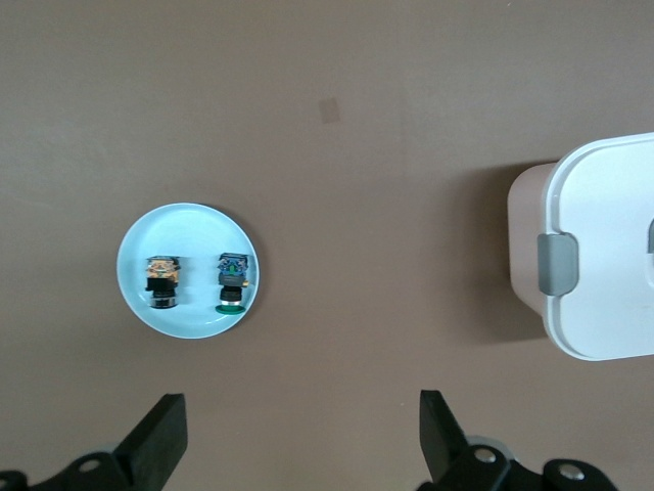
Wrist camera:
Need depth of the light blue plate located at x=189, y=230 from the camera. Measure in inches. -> The camera is 20.9 inches from the light blue plate located at x=189, y=230.
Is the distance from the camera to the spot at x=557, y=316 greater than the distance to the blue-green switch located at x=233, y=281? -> No.
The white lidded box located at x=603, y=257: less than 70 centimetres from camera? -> Yes.
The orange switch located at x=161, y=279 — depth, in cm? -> Looks like 51.1 centimetres.
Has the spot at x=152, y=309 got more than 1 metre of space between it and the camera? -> No.
